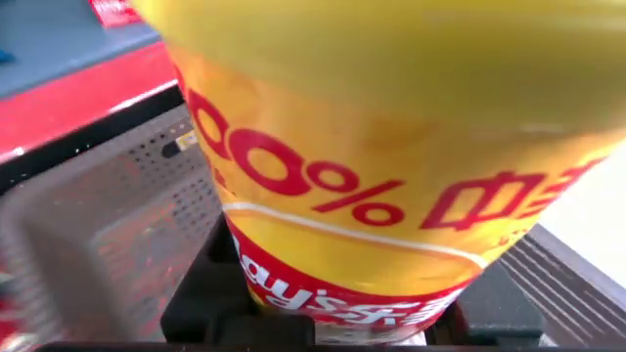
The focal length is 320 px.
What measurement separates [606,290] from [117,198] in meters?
0.473

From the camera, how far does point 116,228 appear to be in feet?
1.175

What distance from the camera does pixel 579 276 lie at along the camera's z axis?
0.271m

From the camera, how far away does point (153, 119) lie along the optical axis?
1.173 feet

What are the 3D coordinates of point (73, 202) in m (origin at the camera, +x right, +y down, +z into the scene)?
(-0.239, 0.027, 0.318)

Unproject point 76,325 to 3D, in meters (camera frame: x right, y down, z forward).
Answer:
(-0.188, 0.120, 0.253)

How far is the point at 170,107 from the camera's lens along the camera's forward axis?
368 mm

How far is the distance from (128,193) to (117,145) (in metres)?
0.056

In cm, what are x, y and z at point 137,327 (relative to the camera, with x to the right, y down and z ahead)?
(-17.1, 14.8, 31.0)

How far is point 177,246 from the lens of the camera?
0.357 meters

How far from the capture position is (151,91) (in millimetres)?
342

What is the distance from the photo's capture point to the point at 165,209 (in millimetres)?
377

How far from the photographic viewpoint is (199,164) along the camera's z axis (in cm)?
40.1

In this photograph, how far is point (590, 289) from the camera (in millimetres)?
269

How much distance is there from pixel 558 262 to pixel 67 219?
1.524 feet
